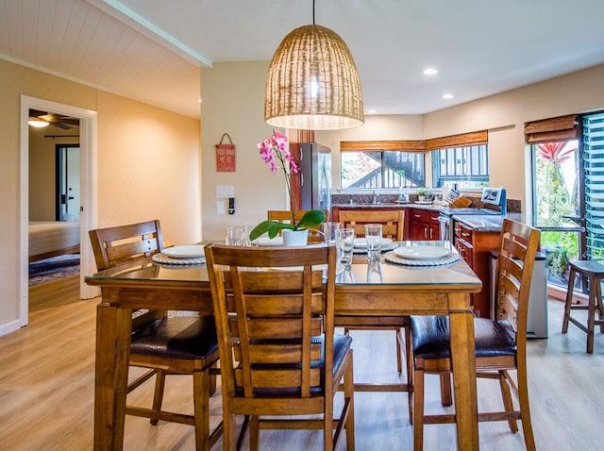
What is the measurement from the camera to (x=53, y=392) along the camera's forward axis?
2320mm

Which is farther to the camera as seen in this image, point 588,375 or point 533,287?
point 533,287

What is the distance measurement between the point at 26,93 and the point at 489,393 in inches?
167

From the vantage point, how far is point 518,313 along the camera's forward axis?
154cm

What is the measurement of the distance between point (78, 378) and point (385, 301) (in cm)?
212

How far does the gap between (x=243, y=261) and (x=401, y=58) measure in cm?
303

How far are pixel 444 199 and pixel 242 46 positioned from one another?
12.8 ft

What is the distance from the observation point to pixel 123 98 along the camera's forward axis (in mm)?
4695

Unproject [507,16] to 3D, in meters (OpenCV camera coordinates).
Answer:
(1.38, -1.41, 2.69)

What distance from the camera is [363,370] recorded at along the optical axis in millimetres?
2527

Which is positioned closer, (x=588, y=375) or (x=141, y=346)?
(x=141, y=346)

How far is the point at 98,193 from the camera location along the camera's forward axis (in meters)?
4.34

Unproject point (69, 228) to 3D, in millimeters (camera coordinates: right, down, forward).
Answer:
(-3408, 48, 5844)

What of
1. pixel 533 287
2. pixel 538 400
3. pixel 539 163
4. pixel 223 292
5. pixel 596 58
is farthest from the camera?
pixel 539 163

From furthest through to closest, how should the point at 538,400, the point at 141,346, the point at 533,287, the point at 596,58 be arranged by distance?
the point at 596,58
the point at 533,287
the point at 538,400
the point at 141,346

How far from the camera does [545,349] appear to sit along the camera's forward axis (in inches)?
110

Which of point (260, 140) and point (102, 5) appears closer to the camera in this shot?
point (102, 5)

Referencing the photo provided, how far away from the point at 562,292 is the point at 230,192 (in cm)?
344

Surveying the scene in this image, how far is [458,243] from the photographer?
3.86 m

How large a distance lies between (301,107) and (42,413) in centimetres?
206

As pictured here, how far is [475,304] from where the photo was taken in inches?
129

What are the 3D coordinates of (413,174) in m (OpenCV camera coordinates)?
(1.80, -0.83, 6.43)

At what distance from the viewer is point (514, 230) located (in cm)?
177
